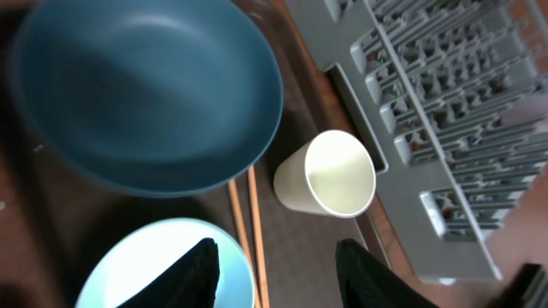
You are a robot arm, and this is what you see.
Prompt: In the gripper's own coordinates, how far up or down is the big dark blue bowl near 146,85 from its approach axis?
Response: Up: 0.6 inches.

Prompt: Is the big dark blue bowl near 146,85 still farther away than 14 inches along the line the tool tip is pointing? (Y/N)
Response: N.

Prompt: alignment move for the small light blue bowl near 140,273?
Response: Left: 4.3 inches; down: 4.4 inches.

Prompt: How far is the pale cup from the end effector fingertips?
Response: Around 7.7 inches.

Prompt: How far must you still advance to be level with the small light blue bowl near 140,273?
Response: Around 3.4 inches.

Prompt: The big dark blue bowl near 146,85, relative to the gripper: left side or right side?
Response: Left.

